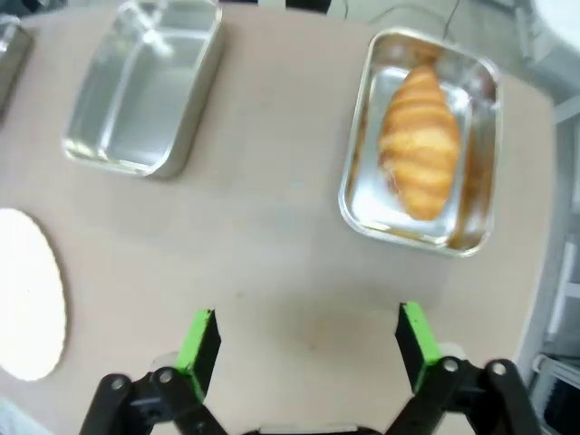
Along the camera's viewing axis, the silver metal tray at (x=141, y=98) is 31.0 cm out.
